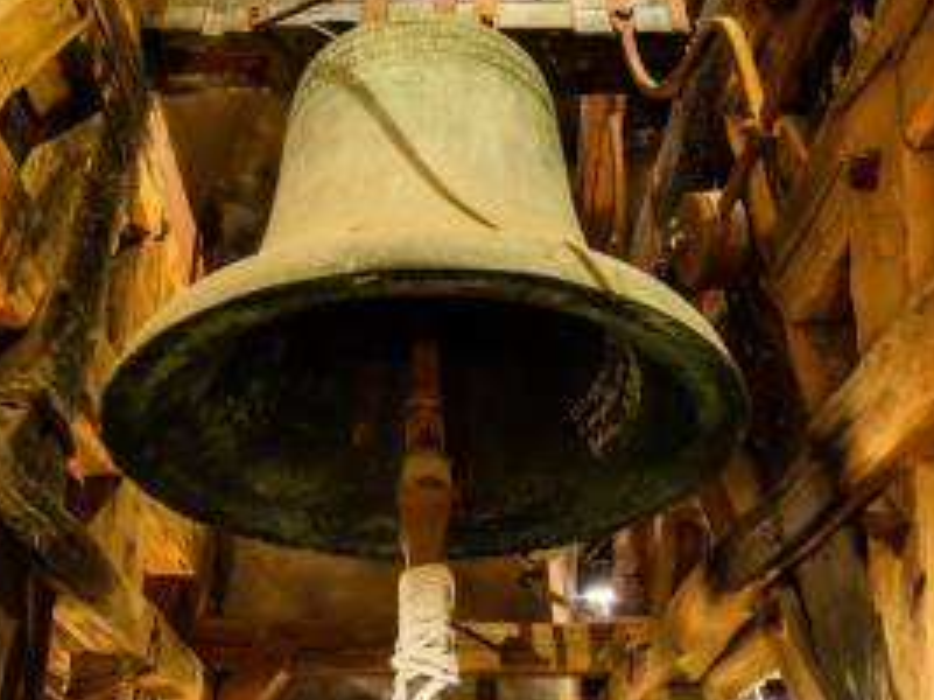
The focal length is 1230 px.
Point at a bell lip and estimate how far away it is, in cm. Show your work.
Position in the image: (439, 274)
Edge pixels: (117, 365), (725, 351)
Size in the image = sqrt((725 - 117)^2 + (365 - 351)^2) = 608 px
Physical size: about 92.9 cm
Distance = focal length * physical size / size in the image = 1230 * 92.9 / 608 = 187.9 cm
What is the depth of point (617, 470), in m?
2.408
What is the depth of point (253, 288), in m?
1.866
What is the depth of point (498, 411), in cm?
262.8
